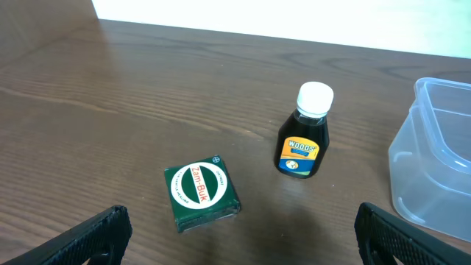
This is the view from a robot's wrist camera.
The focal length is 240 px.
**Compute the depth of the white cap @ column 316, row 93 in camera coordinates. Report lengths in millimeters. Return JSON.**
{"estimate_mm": 215}

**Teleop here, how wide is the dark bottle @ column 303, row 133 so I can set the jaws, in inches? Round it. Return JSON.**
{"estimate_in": 2}

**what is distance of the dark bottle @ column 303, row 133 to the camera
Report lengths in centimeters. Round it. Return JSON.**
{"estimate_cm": 24}

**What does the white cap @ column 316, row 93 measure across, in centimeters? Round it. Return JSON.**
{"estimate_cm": 3}

